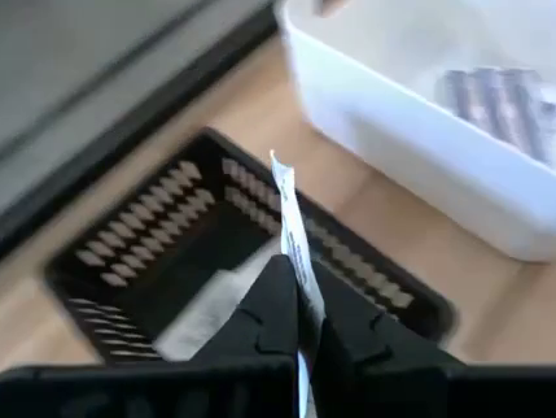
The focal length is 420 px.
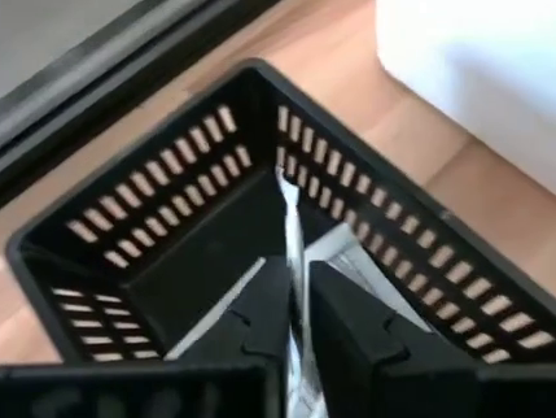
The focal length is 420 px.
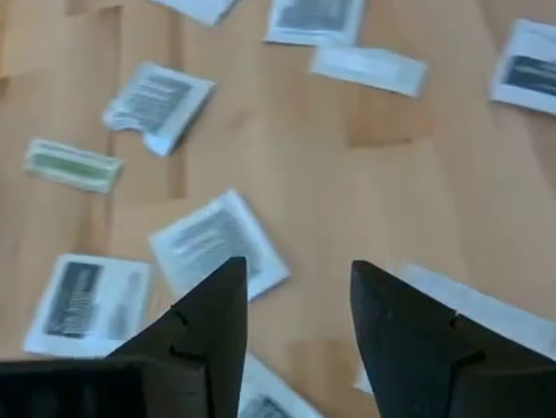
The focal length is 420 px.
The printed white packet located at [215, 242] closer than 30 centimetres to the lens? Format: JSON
{"value": true}
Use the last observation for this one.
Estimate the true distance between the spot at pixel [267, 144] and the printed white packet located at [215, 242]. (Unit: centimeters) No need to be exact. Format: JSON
{"value_cm": 6}
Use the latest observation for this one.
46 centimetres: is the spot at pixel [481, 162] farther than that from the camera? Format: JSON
{"value": false}
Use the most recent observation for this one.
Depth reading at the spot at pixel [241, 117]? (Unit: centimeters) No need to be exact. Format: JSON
{"value_cm": 24}
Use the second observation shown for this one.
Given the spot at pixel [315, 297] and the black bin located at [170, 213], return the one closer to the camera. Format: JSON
{"value": "spot at pixel [315, 297]"}
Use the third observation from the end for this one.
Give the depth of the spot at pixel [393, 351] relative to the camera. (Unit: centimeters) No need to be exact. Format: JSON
{"value_cm": 6}
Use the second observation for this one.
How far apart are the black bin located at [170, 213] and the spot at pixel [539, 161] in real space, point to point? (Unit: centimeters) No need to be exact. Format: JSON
{"value_cm": 15}
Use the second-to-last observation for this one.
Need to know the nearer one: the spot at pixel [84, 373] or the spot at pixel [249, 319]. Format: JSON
{"value": "spot at pixel [84, 373]"}
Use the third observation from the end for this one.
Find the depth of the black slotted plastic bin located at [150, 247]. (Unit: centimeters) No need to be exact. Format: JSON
{"value_cm": 23}
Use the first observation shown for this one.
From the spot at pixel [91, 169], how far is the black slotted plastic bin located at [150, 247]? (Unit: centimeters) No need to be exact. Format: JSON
{"value_cm": 7}
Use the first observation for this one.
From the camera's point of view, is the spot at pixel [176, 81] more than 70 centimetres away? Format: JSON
{"value": false}
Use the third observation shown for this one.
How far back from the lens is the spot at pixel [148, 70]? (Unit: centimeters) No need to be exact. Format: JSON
{"value_cm": 26}
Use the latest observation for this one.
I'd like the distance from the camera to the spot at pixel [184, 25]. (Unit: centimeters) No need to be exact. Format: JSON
{"value_cm": 27}
